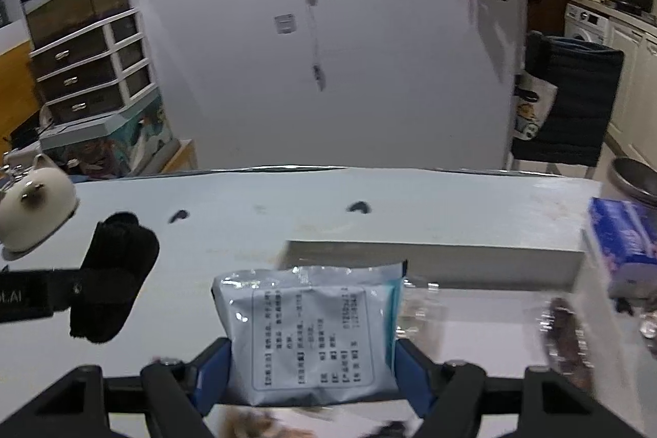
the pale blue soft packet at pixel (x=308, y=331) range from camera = 13.5 centimetres
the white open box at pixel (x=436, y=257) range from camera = 36.1 centimetres
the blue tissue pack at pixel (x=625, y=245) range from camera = 30.5 centimetres
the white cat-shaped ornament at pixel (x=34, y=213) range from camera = 50.6 centimetres
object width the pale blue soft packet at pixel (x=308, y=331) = 6.1 centimetres
